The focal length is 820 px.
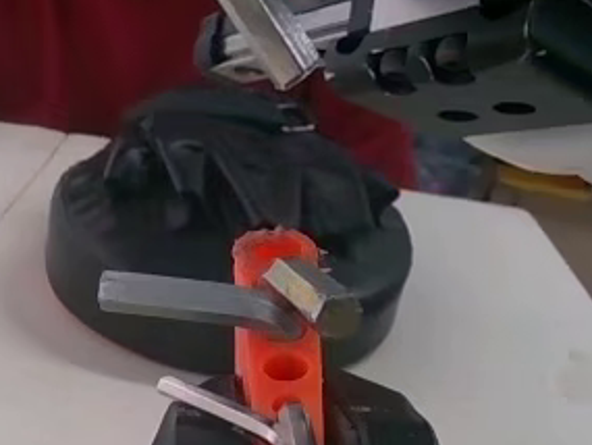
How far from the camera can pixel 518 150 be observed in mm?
155

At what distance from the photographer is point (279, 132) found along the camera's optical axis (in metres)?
0.480

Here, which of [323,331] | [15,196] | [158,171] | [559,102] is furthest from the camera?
[15,196]

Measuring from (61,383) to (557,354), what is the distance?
280mm

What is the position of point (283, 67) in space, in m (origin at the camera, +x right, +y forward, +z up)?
(-0.002, 0.100, 0.018)

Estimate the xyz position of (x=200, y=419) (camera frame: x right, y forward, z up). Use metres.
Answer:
(-0.009, 0.075, -0.019)

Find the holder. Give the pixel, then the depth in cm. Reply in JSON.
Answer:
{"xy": [277, 362], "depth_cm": 8.4}

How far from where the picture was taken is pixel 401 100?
13.1 centimetres

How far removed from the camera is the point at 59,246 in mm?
396

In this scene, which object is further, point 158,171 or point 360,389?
point 158,171

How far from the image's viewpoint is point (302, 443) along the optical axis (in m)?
0.073

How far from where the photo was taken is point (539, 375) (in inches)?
17.63

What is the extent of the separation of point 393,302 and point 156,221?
0.130 m

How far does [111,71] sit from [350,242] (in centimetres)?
40.1

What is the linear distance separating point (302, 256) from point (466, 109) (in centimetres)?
5.4

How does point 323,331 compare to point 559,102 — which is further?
point 559,102

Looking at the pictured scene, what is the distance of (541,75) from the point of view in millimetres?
115

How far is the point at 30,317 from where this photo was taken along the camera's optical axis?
39.7 centimetres
